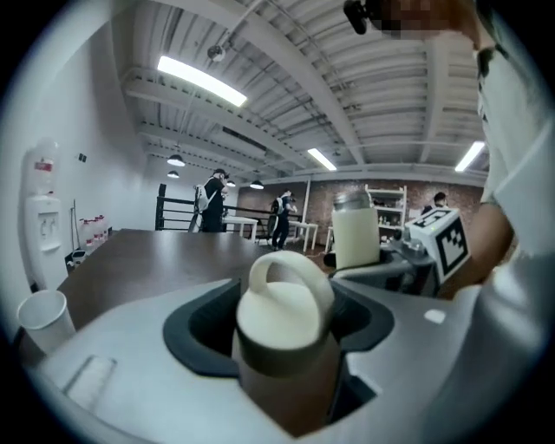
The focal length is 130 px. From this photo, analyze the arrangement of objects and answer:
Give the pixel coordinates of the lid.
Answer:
(282, 311)

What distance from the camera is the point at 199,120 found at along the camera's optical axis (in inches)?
96.54

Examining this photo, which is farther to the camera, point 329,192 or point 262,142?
point 329,192

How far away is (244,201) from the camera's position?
568.1 cm

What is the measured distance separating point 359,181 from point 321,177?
1317mm

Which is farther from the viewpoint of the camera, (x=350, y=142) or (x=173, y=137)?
(x=173, y=137)

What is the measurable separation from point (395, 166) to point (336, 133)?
179.3 centimetres

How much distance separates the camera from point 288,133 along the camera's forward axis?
2.924 m

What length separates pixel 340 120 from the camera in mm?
1797

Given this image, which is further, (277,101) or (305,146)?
(305,146)

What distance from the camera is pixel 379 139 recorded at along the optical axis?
2.301m

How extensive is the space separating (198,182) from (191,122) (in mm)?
3285

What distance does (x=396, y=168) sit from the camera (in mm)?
2751

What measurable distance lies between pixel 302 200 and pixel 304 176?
0.957 metres

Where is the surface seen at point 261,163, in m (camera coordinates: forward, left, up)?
(4.943, 0.674, 2.201)

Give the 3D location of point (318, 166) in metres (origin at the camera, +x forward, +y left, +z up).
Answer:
(4.214, -1.378, 1.815)

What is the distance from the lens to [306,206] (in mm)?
4703

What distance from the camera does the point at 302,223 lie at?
12.462 ft
